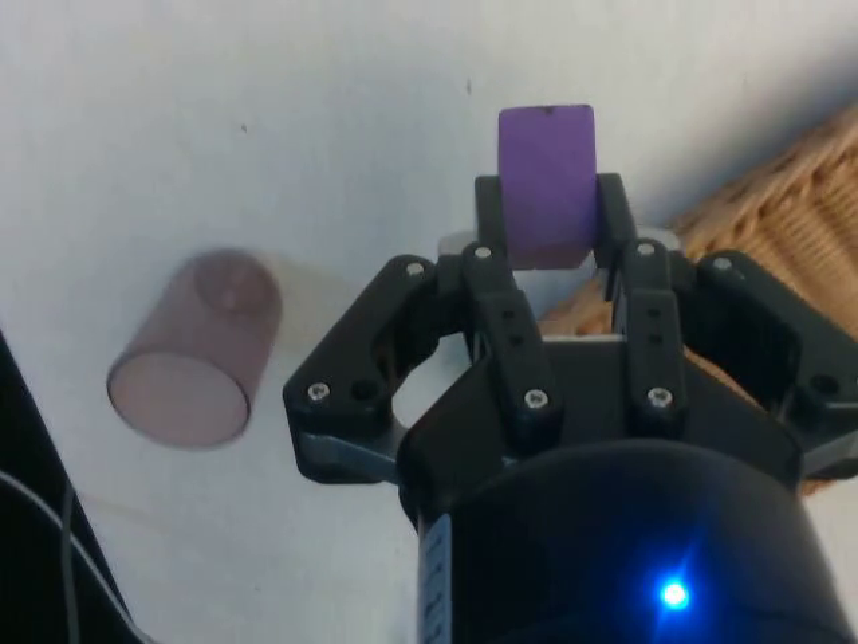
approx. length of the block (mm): 43
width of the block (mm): 25
